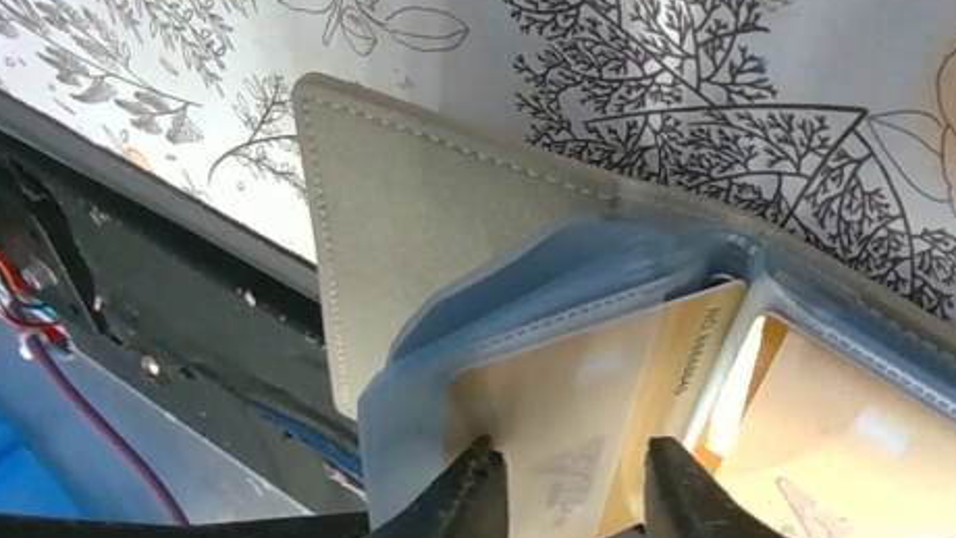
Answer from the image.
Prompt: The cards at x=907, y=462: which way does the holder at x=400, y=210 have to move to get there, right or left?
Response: right

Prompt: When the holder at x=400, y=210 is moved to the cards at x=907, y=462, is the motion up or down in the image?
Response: down

